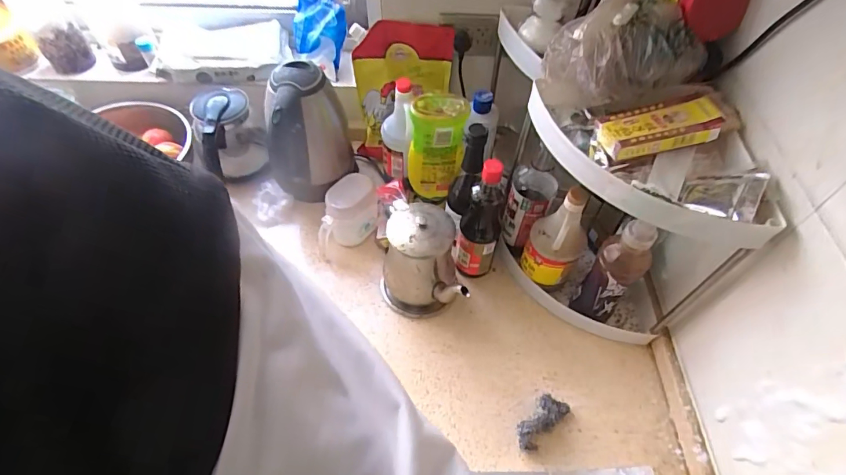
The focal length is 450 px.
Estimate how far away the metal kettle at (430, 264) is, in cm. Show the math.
Edge pixels: (421, 201), (421, 316)
True size ~ 18.4 cm
Size in pixels = 316 - 201 = 115 px
Distance from the camera = focal length * true size / size in pixels = 450 * 18.4 / 115 = 72.0 cm
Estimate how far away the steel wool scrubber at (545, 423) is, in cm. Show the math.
Edge pixels: (563, 401), (520, 448)
True size ~ 9.2 cm
Size in pixels = sqrt((563 - 520)**2 + (448 - 401)**2) = 64 px
Distance from the camera = focal length * true size / size in pixels = 450 * 9.2 / 64 = 64.7 cm
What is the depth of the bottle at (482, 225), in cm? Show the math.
Edge pixels: (494, 158), (469, 277)
True size ~ 19.1 cm
Size in pixels = sqrt((494 - 469)**2 + (277 - 158)**2) = 122 px
Distance from the camera = focal length * true size / size in pixels = 450 * 19.1 / 122 = 70.5 cm
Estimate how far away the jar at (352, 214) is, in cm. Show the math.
Edge pixels: (350, 173), (350, 247)
True size ~ 13.1 cm
Size in pixels = 247 - 173 = 74 px
Distance from the camera = focal length * true size / size in pixels = 450 * 13.1 / 74 = 79.7 cm
